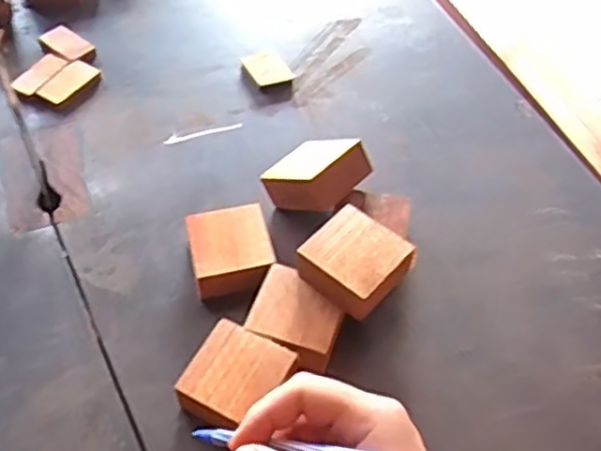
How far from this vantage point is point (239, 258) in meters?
0.479

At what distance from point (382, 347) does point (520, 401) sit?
0.296 ft

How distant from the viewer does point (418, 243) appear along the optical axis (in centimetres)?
52.3

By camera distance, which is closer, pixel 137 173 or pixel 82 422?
pixel 82 422

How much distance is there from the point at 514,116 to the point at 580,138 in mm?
1117

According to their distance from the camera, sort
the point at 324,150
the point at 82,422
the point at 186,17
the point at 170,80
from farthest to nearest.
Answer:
1. the point at 186,17
2. the point at 170,80
3. the point at 324,150
4. the point at 82,422

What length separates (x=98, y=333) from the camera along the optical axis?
47.1 centimetres

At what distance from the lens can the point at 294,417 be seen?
0.334 m

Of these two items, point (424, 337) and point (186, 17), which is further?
point (186, 17)

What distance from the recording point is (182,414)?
43.6cm

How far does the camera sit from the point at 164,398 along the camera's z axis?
1.450ft

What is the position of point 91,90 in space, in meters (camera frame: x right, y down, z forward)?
(-0.193, -0.125, 0.632)

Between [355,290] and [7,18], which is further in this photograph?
[7,18]

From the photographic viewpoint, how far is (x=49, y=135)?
1.936 ft

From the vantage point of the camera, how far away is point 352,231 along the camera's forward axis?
0.460 m

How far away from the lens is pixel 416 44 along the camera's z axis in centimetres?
68.5

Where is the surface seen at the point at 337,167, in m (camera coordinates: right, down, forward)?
(0.026, -0.042, 0.501)

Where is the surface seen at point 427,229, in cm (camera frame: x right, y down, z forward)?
(9.4, 0.2, 52.9)

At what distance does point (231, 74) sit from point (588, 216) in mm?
329

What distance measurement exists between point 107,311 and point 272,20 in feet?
1.181

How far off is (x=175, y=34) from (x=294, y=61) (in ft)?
0.441

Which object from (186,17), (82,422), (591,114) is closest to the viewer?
(82,422)

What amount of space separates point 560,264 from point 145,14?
471 mm
